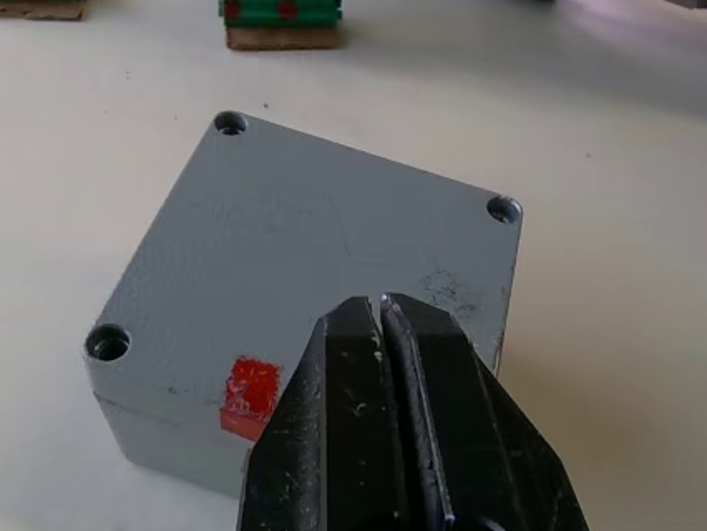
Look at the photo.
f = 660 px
* **the spot at (379, 178) depth from viewpoint (millimeters):** 149
* **which farther the spot at (570, 27) or the spot at (536, 477):** spot at (570, 27)
* **the spot at (367, 112) depth (millimeters):** 239
* **depth at the spot at (273, 175) (millimeters):** 144
* **distance from camera to the spot at (10, 427) (millimeters):** 155
* **depth to the spot at (507, 402) (millimeters):** 71
